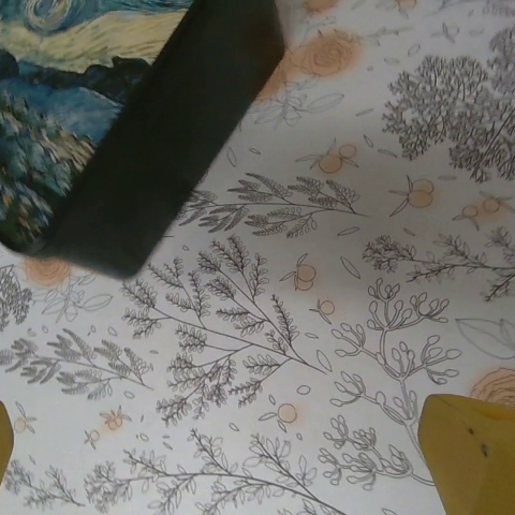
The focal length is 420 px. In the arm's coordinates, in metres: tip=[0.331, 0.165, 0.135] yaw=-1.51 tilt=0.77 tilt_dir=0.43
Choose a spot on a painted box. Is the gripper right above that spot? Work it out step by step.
Painted box: at (70, 120)
Spot straight below the gripper: (295, 392)
Gap right in the image ≈ -0.072 m
Gap up in the image ≈ 0.112 m
Image right, in the arm's axes = (cos(yaw), sin(yaw)) = (cos(-1.51), sin(-1.51)) = (0.061, -0.998)
Image up, in the arm's axes = (-sin(yaw), cos(yaw)) = (0.998, 0.061)
Move = gap right × image right + gap up × image up = -0.072 × (0.061, -0.998) + 0.112 × (0.998, 0.061) = (0.107, 0.079) m
New position = tip + move = (0.331, 0.165) + (0.107, 0.079) = (0.438, 0.244) m
Length of the move = √(0.107² + 0.079²) = 0.133 m
Lined up (within 0.02 m)? 0.133 ≥ 0.02, so no
